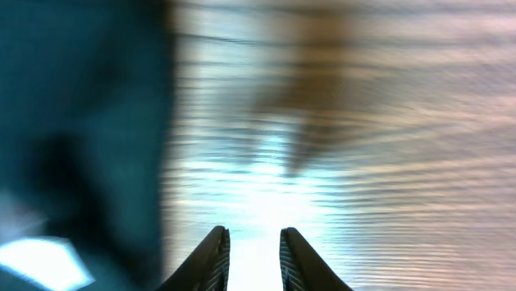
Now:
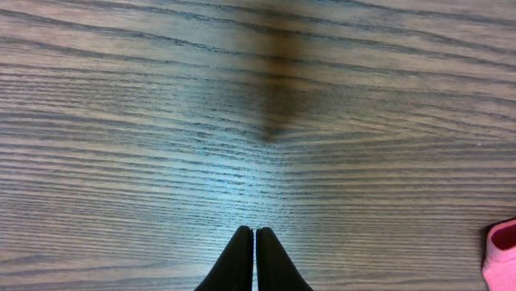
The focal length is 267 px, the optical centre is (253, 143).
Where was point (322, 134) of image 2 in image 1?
[385, 130]
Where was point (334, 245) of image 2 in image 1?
[406, 259]
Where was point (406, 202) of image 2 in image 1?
[503, 206]
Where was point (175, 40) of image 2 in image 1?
[205, 40]
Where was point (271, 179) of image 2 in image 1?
[325, 186]
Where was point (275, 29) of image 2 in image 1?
[317, 10]
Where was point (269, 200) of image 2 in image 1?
[324, 209]
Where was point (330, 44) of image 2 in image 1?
[388, 19]
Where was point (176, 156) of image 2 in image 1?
[217, 167]
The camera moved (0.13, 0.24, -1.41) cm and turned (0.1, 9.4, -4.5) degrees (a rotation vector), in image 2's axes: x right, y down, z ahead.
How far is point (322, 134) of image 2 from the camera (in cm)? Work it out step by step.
In image 1: (385, 130)
Lens distortion: small
With the camera's turn undone = (385, 130) rotated by (-0.1, -9.4, 4.5) degrees = (335, 139)
Parallax in x = 335 - 322 = 13 px
Pixels from centre = 335 - 253 = 82 px
Depth = (focal length * move right - pixels from centre * move ahead) / parallax = (267 * 0.13 - 82 * (-1.41)) / 13 = (34.71 - (-115.62)) / 13 = 150.33 / 13 = 11.6 cm
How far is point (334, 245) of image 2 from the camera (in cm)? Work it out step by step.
In image 1: (406, 259)
Lens distortion: small
With the camera's turn undone = (406, 259) rotated by (-0.1, -9.4, 4.5) degrees = (344, 260)
Parallax in y = 260 - 245 = 15 px
Pixels from centre = 260 - 143 = 117 px
Depth = (focal length * move down - pixels from centre * move ahead) / parallax = (267 * 0.24 - 117 * (-1.41)) / 15 = (64.08 - (-164.97)) / 15 = 229.05 / 15 = 15.3 cm
